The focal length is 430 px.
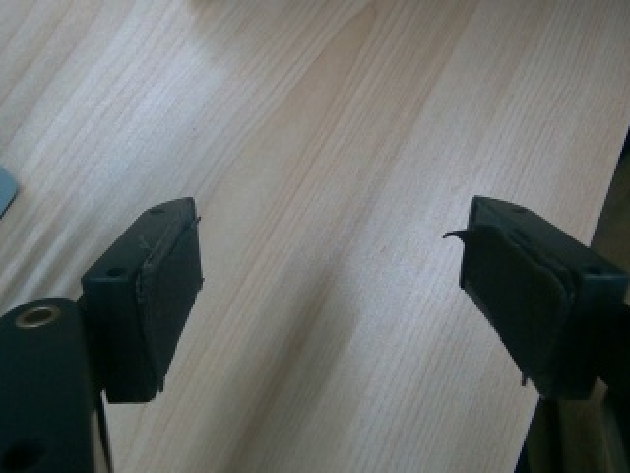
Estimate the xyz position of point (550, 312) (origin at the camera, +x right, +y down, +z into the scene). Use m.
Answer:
(0.041, 0.013, 0.075)

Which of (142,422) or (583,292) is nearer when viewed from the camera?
(583,292)

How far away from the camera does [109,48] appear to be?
15.8cm

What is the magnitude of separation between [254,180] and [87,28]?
0.087 metres

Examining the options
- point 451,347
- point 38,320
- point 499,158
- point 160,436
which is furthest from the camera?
point 499,158

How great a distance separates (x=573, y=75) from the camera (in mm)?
187

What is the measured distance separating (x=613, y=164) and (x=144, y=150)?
0.612 ft

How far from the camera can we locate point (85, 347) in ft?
0.204

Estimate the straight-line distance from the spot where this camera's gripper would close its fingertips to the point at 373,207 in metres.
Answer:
0.055

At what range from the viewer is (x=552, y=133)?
7.02 inches

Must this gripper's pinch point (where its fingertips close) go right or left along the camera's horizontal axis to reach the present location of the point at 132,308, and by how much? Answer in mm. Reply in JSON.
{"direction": "left", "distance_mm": 32}

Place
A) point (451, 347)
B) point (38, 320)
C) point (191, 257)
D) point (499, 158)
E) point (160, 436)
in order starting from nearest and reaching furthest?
point (38, 320)
point (191, 257)
point (160, 436)
point (451, 347)
point (499, 158)

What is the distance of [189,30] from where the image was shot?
0.165 m

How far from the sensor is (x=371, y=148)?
0.164m

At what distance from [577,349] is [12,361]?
0.090m

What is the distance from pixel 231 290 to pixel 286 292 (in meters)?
0.019

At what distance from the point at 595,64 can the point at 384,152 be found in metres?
0.109

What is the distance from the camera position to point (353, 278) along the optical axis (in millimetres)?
151

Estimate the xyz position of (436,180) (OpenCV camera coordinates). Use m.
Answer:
(0.046, -0.022, 0.165)

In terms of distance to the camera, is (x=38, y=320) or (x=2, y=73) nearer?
(x=38, y=320)

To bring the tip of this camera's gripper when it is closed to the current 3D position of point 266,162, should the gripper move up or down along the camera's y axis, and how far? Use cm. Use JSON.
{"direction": "up", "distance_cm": 2.2}

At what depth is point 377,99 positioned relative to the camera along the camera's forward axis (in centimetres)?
17.0

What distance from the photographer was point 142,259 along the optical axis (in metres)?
0.075

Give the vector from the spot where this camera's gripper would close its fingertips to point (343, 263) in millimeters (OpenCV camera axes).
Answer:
(8, 14, 44)

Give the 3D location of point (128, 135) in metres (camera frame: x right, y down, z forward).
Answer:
(-0.067, -0.036, 0.151)

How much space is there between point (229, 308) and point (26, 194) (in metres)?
0.079
